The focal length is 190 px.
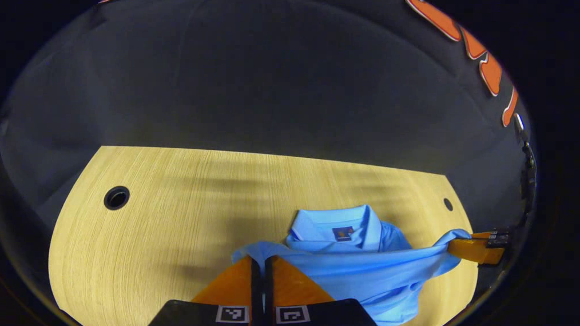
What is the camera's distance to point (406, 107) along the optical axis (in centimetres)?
30.4

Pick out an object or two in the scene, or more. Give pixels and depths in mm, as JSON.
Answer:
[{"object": "pale wood-grain bench", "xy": [153, 242], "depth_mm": 185}]

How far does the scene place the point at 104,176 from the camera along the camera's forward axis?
231 mm

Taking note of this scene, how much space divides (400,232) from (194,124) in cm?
47.1

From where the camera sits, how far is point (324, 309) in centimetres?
5.6

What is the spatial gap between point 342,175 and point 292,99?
0.715ft

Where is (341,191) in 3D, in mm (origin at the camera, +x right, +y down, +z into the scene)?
(108, 65, 362)

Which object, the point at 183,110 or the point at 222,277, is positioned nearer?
the point at 222,277

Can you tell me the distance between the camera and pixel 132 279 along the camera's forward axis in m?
0.126

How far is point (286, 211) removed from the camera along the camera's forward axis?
0.294 metres

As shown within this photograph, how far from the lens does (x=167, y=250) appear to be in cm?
18.5

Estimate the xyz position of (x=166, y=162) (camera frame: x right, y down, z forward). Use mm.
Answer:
(-250, -7, 311)

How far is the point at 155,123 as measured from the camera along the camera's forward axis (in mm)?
284

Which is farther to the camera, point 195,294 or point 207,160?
point 207,160

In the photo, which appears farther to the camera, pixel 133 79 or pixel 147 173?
pixel 147 173

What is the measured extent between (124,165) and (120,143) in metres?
0.081

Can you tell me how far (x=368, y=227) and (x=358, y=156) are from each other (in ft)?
0.693

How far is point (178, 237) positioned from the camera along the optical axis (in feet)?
0.679
